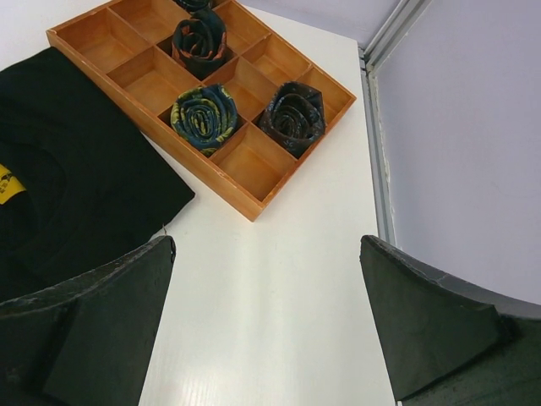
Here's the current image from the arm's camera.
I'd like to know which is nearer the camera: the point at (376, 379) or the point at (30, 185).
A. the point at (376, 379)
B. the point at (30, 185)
B. the point at (30, 185)
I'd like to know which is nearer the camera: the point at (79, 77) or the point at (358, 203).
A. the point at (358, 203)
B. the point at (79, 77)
B. the point at (79, 77)
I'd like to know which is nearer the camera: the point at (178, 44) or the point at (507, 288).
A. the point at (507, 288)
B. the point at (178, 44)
A. the point at (507, 288)
